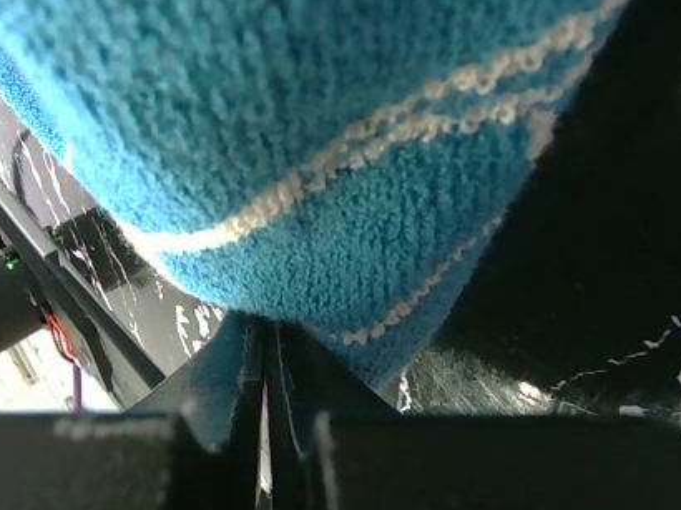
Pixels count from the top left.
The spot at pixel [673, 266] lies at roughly 7.7 cm from the camera.
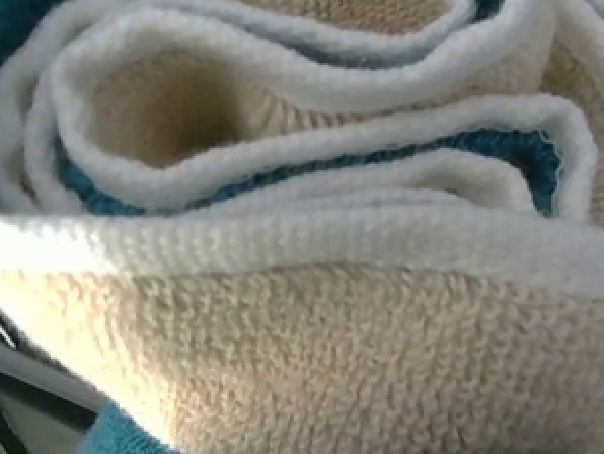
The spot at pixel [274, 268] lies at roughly 6.9 cm from the camera.
